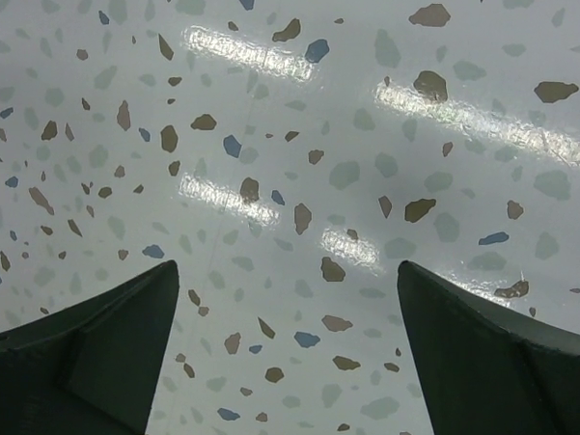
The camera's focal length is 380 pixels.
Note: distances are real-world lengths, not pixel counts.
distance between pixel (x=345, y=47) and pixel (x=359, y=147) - 6 cm
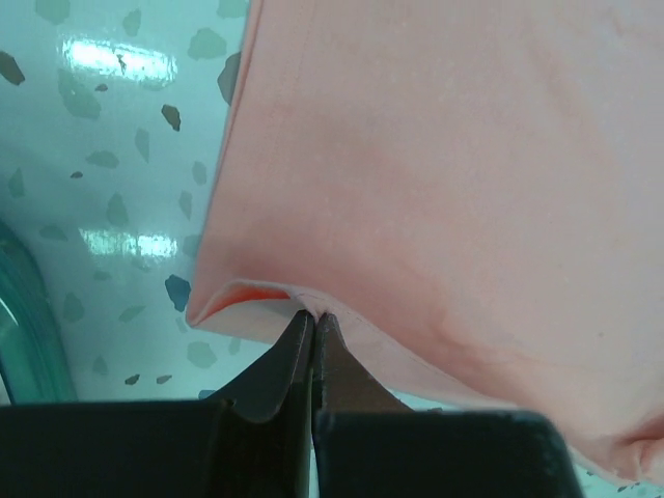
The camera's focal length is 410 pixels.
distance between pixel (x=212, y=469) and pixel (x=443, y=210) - 23 cm
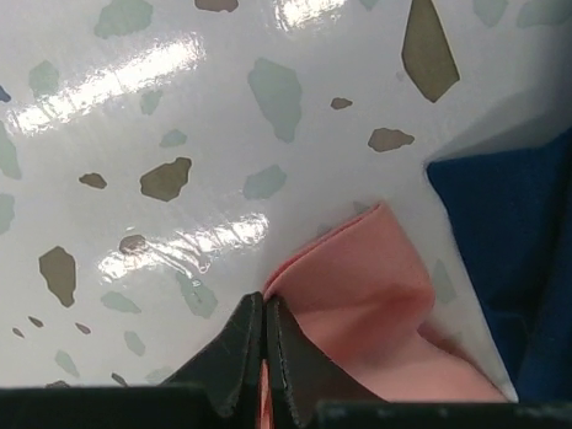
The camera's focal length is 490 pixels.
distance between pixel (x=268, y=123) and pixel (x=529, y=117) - 6 cm
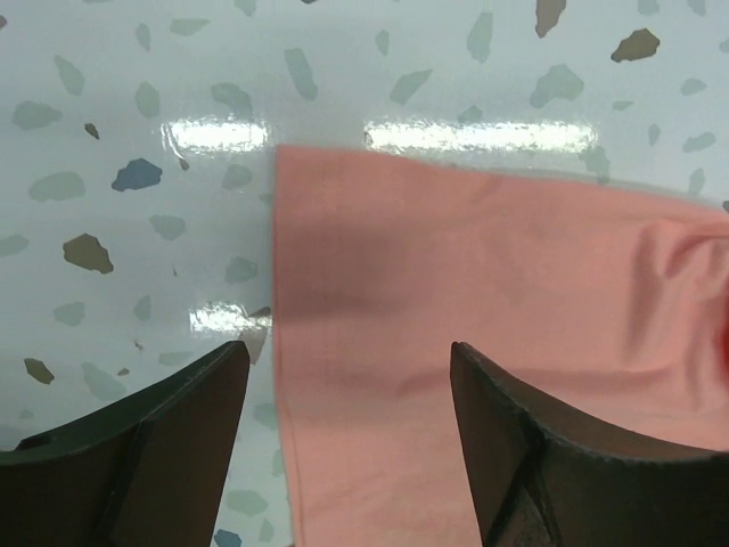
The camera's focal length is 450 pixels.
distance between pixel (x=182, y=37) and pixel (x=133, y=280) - 10 cm
